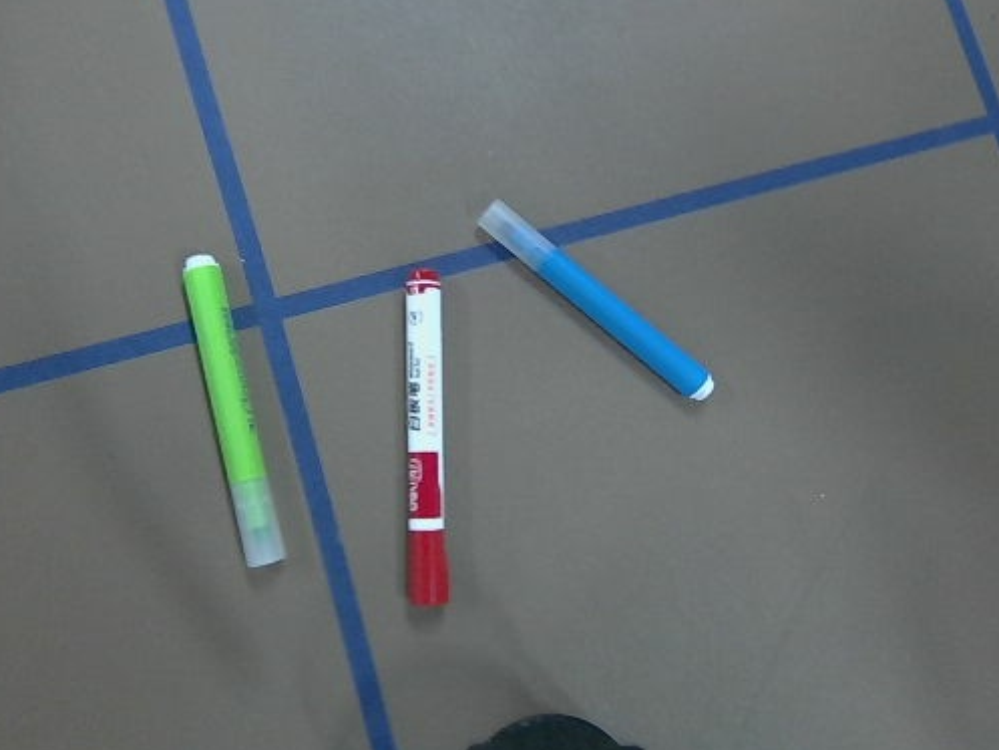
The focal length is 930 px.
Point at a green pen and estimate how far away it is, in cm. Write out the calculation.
Position in the image: (204, 284)
Edge pixels: (197, 256), (267, 564)
Size in the image = √((267 - 197)² + (564 - 256)²) = 316 px
True size ≈ 13.7 cm
Depth = focal length × true size / size in the image = 930 × 13.7 / 316 = 40.3 cm
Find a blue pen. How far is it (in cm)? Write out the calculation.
Position in the image: (531, 246)
Edge pixels: (486, 209), (709, 394)
Size in the image = √((709 - 486)² + (394 - 209)²) = 290 px
True size ≈ 13.7 cm
Depth = focal length × true size / size in the image = 930 × 13.7 / 290 = 43.9 cm
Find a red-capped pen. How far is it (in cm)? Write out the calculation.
Position in the image: (423, 320)
Edge pixels: (422, 270), (429, 603)
Size in the image = √((429 - 422)² + (603 - 270)²) = 333 px
True size ≈ 14.7 cm
Depth = focal length × true size / size in the image = 930 × 14.7 / 333 = 41.1 cm
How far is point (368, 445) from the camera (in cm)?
42.1
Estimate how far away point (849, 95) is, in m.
0.495
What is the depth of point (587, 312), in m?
0.441
